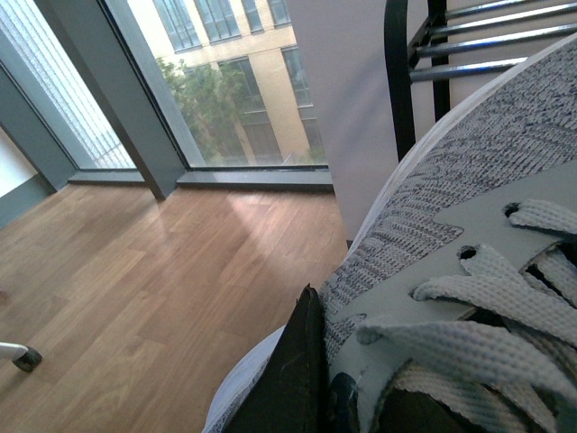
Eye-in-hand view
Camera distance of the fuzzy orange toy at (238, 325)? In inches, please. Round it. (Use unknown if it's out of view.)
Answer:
unknown
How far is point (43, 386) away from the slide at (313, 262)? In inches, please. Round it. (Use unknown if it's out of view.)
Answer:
unknown
